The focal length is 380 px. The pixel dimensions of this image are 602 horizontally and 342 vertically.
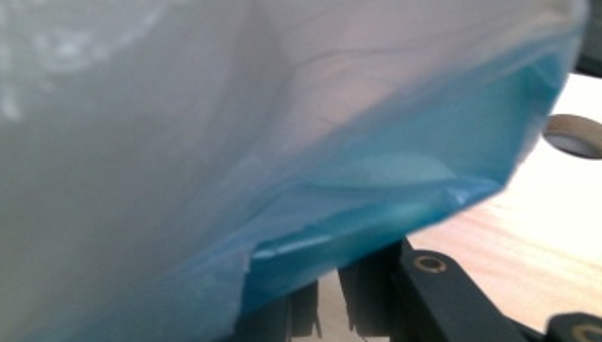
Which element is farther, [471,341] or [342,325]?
[342,325]

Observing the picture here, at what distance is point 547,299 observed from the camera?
0.19 metres

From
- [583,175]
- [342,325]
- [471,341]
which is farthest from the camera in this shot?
[583,175]

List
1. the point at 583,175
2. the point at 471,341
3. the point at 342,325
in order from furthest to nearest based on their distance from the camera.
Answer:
the point at 583,175, the point at 342,325, the point at 471,341

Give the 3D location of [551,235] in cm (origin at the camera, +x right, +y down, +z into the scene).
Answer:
(14.1, 3.6, 21.3)

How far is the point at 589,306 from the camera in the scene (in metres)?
0.18

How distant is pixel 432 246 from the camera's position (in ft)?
0.69

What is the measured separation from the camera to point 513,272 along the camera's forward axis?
7.80 inches

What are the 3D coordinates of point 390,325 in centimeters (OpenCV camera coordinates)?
(1.8, 3.1, 7.4)

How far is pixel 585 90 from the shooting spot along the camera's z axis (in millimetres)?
306

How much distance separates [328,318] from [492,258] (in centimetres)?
9.6

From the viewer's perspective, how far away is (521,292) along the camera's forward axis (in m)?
0.19

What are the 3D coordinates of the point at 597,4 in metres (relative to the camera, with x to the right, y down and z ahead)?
(0.687, -0.385, 0.899)

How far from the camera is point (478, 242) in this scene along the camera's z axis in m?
0.21

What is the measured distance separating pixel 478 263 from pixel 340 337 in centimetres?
8.6

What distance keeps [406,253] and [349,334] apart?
0.12 m

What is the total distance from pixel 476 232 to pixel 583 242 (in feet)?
0.18

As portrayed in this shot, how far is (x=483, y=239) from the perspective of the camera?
0.21 metres

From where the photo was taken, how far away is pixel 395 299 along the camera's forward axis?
0.242 feet

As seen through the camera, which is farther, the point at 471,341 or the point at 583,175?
the point at 583,175

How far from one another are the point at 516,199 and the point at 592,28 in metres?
0.83

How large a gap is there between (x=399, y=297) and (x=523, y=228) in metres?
0.18
